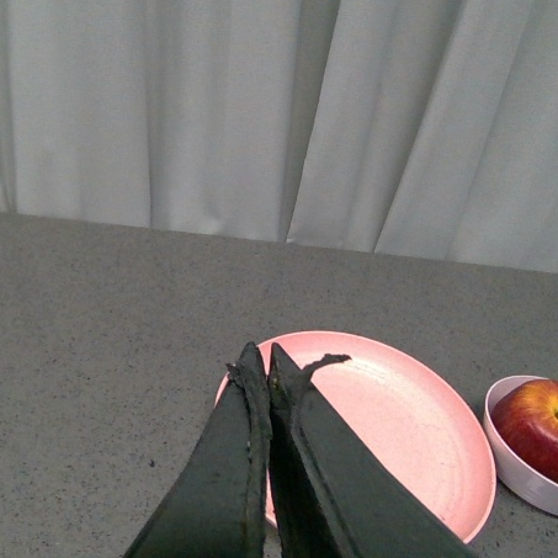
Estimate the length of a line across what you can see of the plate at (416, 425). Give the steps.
True span ≈ 20.8 cm
Opposite edges: (305, 331), (494, 495)
Span in pixels = √((494 − 305)² + (495 − 331)²) = 250 px
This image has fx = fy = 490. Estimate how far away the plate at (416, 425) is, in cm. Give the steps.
Depth = focal length × true span ÷ span in pixels = 490 × 20.8 ÷ 250 = 40.8 cm
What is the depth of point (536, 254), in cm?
68.9
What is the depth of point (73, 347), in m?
0.516
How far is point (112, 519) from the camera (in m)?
0.363
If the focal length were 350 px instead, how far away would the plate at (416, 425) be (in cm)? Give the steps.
Depth = focal length × true span ÷ span in pixels = 350 × 20.8 ÷ 250 = 29.1 cm
